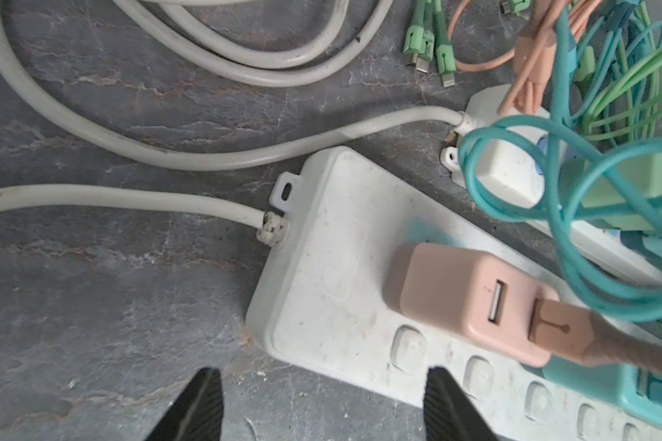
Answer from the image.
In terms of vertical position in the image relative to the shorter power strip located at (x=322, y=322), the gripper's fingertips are further down.
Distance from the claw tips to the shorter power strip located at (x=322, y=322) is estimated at 4.0cm.
